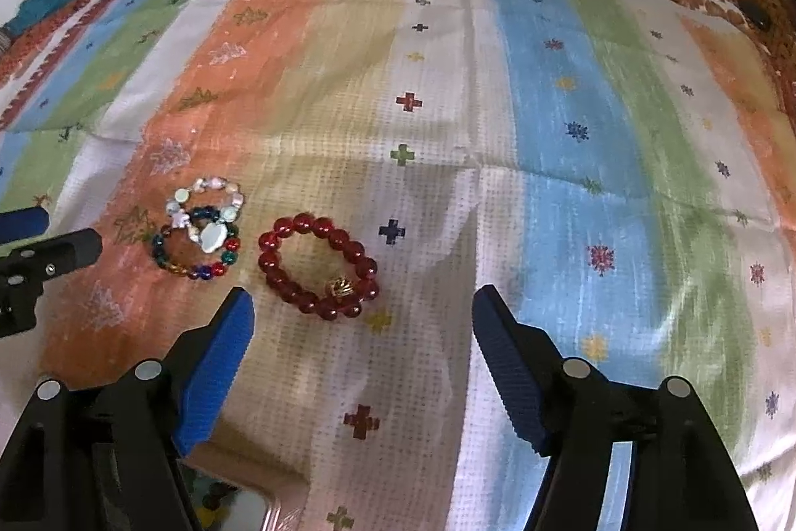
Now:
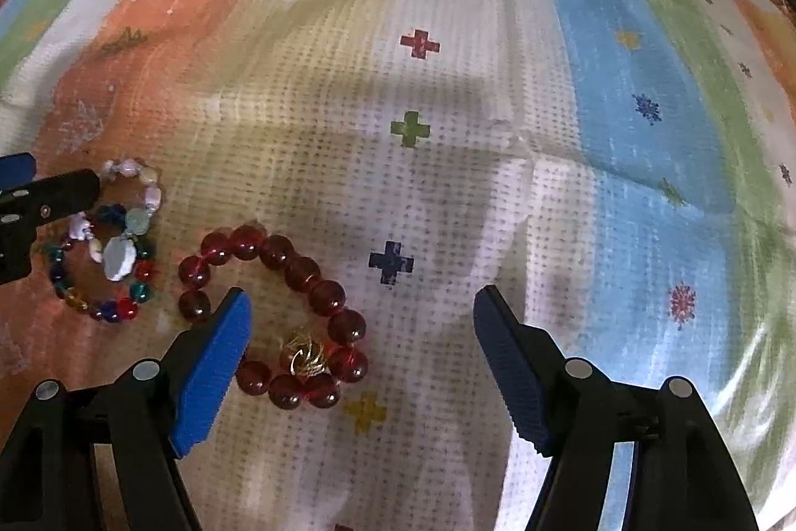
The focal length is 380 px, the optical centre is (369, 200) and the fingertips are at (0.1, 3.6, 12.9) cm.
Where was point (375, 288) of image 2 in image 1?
[383, 247]
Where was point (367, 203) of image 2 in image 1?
[377, 198]
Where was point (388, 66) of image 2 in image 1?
[388, 117]
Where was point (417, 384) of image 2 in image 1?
[410, 301]
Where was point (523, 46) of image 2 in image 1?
[480, 98]
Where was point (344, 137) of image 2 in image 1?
[362, 161]
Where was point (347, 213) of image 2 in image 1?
[365, 205]
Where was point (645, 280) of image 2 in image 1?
[567, 240]
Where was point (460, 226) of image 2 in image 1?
[434, 209]
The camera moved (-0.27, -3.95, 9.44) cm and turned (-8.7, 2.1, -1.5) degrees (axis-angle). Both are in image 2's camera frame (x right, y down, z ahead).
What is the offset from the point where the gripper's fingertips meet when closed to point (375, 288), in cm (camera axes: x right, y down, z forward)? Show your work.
Match in image 1: (383, 247)
Lens distortion: small
Without the rotation = (383, 247) rotated by (8.7, -2.1, 1.5) degrees = (369, 189)
Parallax in y = 189 − 288 = -99 px
Pixels from centre = 189 − 200 = -11 px
Depth = (focal length × move down − pixels from centre × move ahead) / parallax = (380 × (-3.95) − (-11) × 9.44) / (-99) = (-1501 − (-103.84)) / (-99) = -1397.16 / (-99) = 14.1 cm
Right of the camera = (x − centre x) × depth / focal length = (375 − 369) × 14.1 / 380 = 0.2 cm
Down from the camera = (y − centre y) × depth / focal length = (288 − 200) × 14.1 / 380 = 3.3 cm
From the fingertips = (right, down, depth) − fingertips = (0.2, 3.3, 14.1) − (0.1, 3.6, 12.9) = (0.1, -0.3, 1.2) cm
Between the fingers? maybe
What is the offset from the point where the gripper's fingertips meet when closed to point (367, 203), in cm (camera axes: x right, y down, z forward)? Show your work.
Match in image 1: (377, 198)
Lens distortion: small
Without the rotation = (377, 198) rotated by (8.7, -2.1, 1.5) degrees = (364, 140)
Parallax in y = 140 − 203 = -63 px
Pixels from centre = 140 − 200 = -60 px
Depth = (focal length × move down − pixels from centre × move ahead) / parallax = (380 × (-3.95) − (-60) × 9.44) / (-63) = (-1501 − (-566.4)) / (-63) = -934.6 / (-63) = 14.8 cm
Right of the camera = (x − centre x) × depth / focal length = (367 − 369) × 14.8 / 380 = -0.1 cm
Down from the camera = (y − centre y) × depth / focal length = (203 − 200) × 14.8 / 380 = 0.1 cm
From the fingertips = (right, down, depth) − fingertips = (-0.1, 0.1, 14.8) − (0.1, 3.6, 12.9) = (-0.2, -3.5, 1.9) cm
Between the fingers? no
